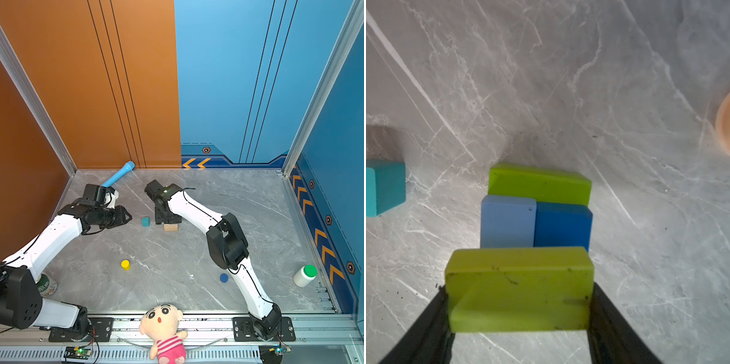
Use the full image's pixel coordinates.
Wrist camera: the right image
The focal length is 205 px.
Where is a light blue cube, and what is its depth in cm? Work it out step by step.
Position in the image: (507, 221)
Endpoints: (481, 221), (534, 222)
Apparent size = sqrt((534 - 481)**2 + (222 - 221)**2) = 53 px
Actual size ~ 2.9 cm
Distance = focal length * actual size / apparent size = 205 * 2.9 / 53 = 11.2 cm
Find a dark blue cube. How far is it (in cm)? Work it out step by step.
Position in the image: (563, 225)
Endpoints: (535, 224), (591, 228)
Apparent size = sqrt((591 - 535)**2 + (228 - 224)**2) = 56 px
Actual size ~ 2.9 cm
Distance = focal length * actual size / apparent size = 205 * 2.9 / 56 = 10.6 cm
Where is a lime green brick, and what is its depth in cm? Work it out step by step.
Position in the image: (539, 184)
Endpoints: (489, 178), (590, 191)
Apparent size = sqrt((590 - 489)**2 + (191 - 178)**2) = 102 px
Actual size ~ 6.0 cm
Distance = focal length * actual size / apparent size = 205 * 6.0 / 102 = 12.1 cm
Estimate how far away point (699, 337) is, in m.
0.164
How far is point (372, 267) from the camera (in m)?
0.168
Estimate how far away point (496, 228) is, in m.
0.110
